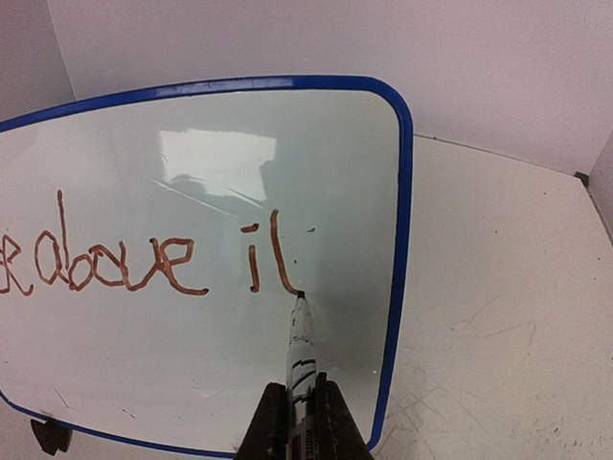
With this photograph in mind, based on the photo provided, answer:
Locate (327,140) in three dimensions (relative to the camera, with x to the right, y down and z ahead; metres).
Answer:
(0.011, -0.035, 0.125)

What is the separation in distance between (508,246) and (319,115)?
0.304 metres

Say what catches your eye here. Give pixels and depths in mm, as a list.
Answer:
- board [239,144]: 126 mm
- marker [301,350]: 108 mm

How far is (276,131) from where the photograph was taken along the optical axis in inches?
4.92

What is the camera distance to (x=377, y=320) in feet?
0.474

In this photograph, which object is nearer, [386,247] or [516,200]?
[386,247]

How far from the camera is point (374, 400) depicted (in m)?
0.156

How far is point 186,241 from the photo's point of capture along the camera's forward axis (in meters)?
0.138

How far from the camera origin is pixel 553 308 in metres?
0.261

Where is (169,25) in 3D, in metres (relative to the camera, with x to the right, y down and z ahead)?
(-0.241, -0.379, 0.497)

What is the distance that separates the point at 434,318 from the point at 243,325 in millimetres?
190

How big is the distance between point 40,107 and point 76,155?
0.756 metres

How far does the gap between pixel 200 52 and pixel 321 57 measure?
0.740 ft

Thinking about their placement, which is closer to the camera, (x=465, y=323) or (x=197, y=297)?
(x=197, y=297)

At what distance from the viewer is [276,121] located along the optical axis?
0.124 m

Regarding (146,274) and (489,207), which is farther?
(489,207)

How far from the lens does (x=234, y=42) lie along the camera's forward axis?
496mm

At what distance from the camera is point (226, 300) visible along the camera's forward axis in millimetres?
144
